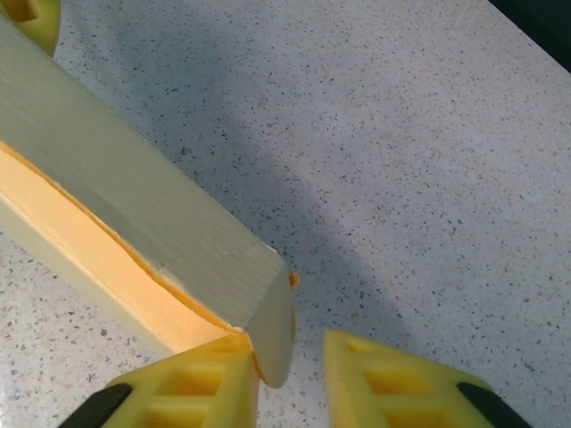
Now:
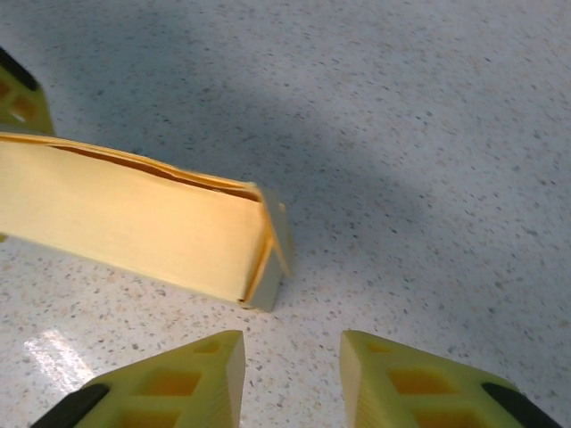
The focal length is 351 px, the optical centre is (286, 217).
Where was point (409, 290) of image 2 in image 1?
hidden
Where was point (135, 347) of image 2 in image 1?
[103, 333]
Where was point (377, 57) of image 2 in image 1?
[427, 157]
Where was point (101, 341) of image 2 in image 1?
[71, 313]
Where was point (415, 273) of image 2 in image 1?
hidden
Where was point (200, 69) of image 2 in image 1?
[270, 107]
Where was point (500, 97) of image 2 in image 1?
[525, 232]
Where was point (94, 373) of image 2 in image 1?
[48, 344]
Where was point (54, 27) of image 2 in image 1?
[159, 26]
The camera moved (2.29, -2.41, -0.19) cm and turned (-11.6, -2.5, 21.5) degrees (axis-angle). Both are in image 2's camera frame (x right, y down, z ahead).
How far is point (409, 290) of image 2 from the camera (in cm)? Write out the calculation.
Same point in image 1: hidden, so can't triangulate
Depth ≈ 22.5 cm
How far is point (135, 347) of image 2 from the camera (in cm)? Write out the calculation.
Same point in image 1: (103, 333)
Lens distortion: small
With the camera's turn undone = (103, 333) rotated by (11.6, 2.5, -21.5) degrees = (170, 309)
Parallax in y = 309 − 347 = -38 px
Pixels from centre = 309 − 217 = 92 px
Depth = (focal length × move down − pixels from centre × move ahead) / parallax = (351 × (-2.41) − 92 × (-0.19)) / (-38) = (-845.91 − (-17.48)) / (-38) = -828.43 / (-38) = 21.8 cm
